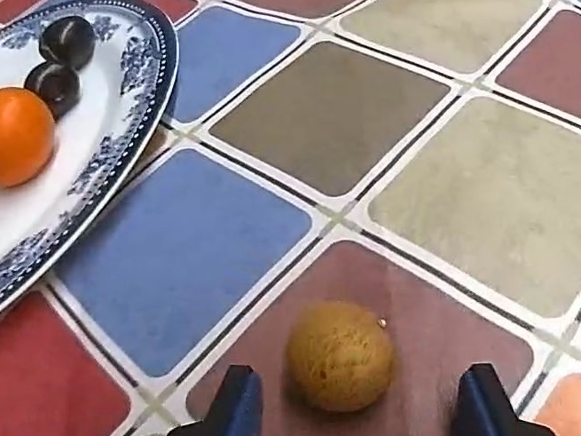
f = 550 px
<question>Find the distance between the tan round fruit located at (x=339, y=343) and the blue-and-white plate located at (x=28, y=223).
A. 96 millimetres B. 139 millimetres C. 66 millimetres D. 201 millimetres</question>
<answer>B</answer>
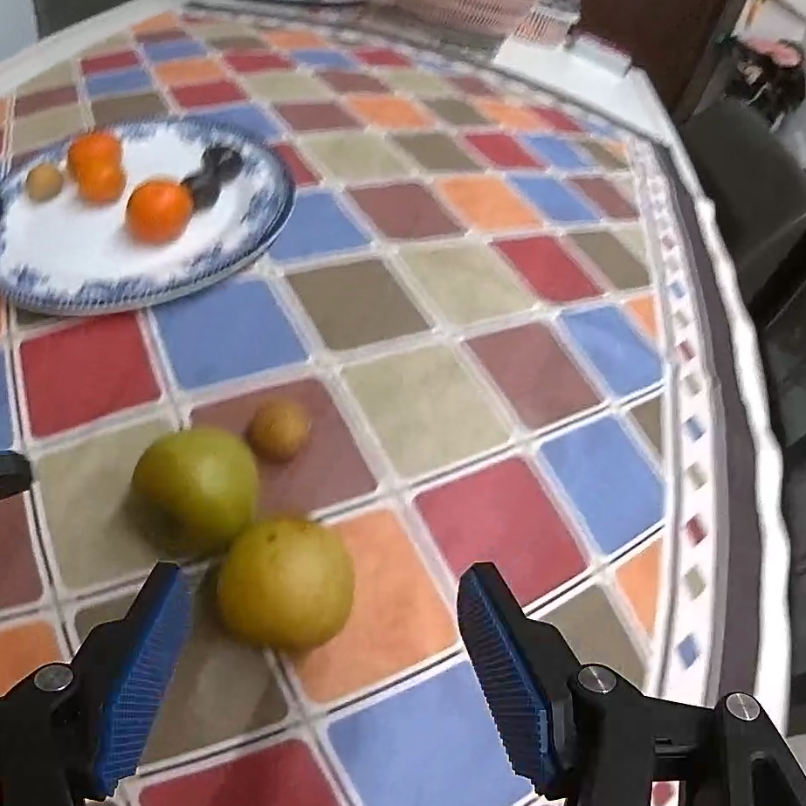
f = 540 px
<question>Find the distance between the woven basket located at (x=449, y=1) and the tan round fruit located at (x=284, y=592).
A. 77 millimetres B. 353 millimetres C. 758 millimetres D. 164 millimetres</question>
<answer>C</answer>
